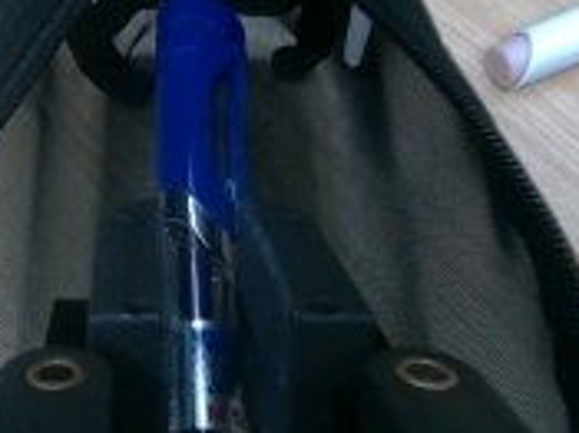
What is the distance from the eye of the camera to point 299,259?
0.090 metres

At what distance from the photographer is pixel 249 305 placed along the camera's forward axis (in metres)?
0.092

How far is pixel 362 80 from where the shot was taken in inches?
7.35

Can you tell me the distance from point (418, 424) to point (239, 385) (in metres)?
0.031

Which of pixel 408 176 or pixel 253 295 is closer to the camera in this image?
pixel 253 295

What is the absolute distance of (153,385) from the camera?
0.254 ft

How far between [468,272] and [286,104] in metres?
0.058

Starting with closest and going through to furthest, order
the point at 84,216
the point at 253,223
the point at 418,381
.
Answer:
1. the point at 418,381
2. the point at 253,223
3. the point at 84,216

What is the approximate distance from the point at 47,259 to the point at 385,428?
4.56 inches

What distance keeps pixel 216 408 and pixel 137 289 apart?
0.020 m

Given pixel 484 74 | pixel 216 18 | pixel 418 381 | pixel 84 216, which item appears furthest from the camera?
pixel 484 74

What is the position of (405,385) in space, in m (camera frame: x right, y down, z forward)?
(0.011, 0.017, 0.074)

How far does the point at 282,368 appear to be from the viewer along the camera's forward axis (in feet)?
0.261

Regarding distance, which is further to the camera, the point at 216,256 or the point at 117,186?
the point at 117,186

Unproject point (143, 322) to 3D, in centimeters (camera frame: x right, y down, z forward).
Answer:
(-1.6, 1.1, 7.7)

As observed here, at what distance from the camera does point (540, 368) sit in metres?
0.154

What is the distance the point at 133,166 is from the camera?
17.6cm

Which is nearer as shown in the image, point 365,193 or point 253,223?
point 253,223

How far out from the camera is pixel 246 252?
0.318 ft

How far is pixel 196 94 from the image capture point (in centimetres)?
12.1

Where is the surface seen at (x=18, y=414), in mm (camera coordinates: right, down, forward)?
(-25, 18, 63)

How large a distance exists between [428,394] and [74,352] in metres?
0.035

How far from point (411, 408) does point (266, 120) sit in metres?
0.119
